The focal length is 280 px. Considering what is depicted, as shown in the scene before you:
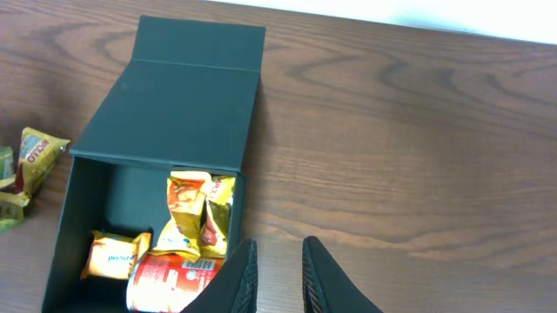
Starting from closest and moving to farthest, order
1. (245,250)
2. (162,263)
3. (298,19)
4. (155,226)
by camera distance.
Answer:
(245,250) → (162,263) → (155,226) → (298,19)

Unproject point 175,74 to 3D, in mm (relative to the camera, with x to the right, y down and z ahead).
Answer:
(-149, -120, 417)

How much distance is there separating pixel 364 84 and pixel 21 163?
0.49m

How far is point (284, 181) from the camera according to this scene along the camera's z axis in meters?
0.40

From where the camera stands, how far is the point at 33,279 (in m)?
0.38

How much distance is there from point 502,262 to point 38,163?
25.64 inches

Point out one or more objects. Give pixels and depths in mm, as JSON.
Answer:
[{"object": "hinged flap lid", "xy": [188, 96], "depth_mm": 391}]

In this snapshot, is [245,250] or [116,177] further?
[116,177]

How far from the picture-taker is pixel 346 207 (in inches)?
15.69

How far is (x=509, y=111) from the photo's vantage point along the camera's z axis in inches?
16.70

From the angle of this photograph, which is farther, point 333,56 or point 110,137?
point 333,56

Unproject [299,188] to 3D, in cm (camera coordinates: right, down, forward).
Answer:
(3.4, 4.8, 40.3)

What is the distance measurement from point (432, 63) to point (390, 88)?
3.24 inches

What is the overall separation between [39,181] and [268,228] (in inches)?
12.99

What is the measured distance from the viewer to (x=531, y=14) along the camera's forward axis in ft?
1.33

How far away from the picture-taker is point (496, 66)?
0.44 m

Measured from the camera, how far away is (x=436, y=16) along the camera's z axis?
0.43 metres

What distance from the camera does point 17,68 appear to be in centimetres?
43.2
